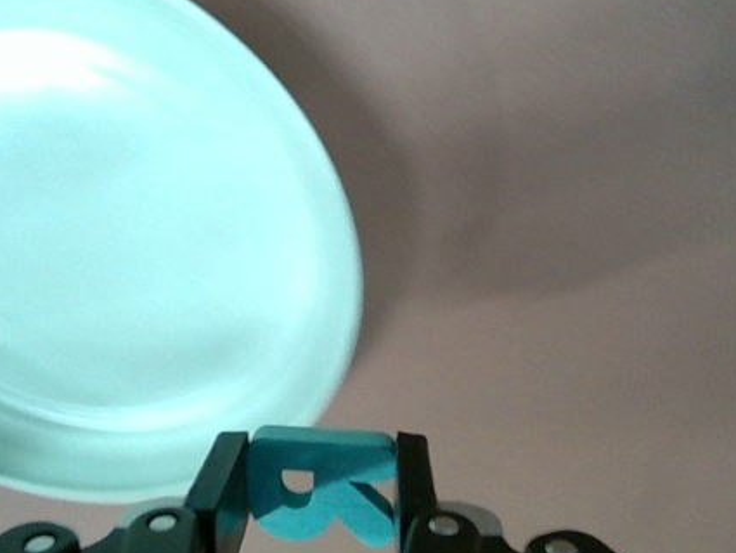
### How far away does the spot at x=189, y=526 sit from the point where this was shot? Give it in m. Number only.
0.118

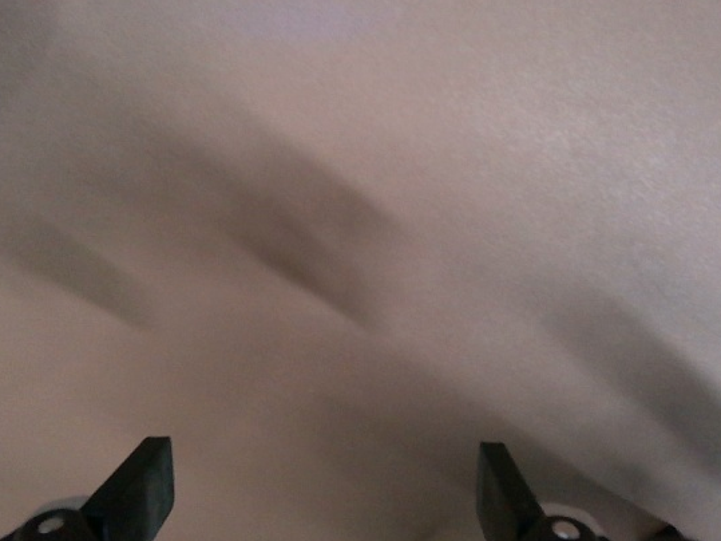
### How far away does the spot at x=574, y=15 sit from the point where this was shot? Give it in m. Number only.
0.165

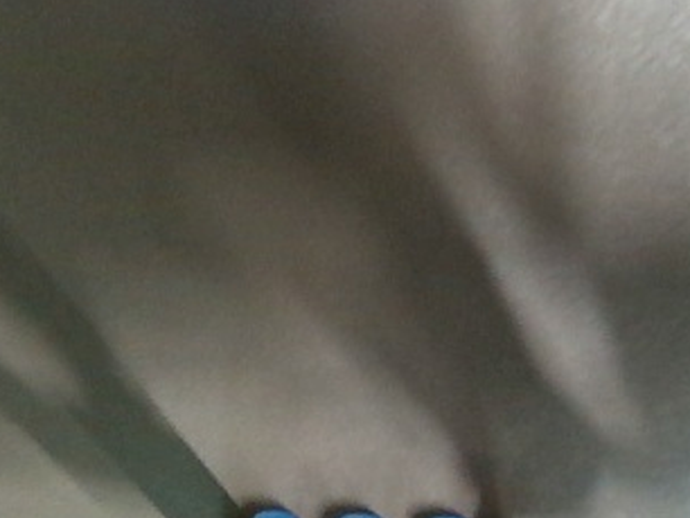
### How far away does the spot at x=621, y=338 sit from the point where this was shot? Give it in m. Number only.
0.111

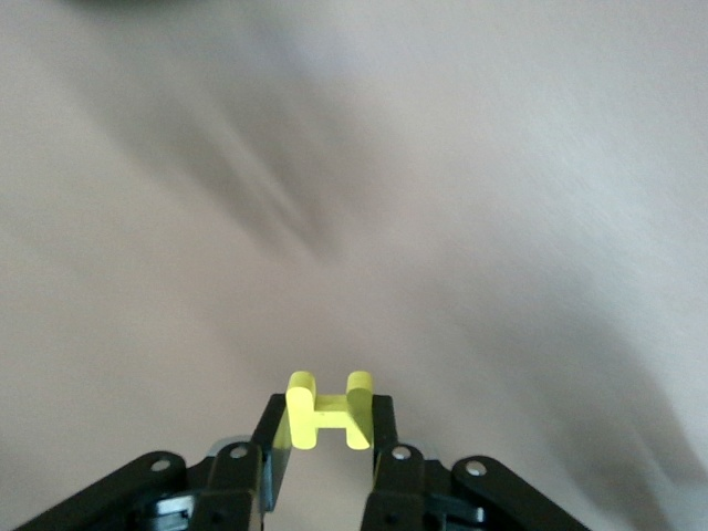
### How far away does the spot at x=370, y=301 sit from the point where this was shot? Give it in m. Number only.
0.251

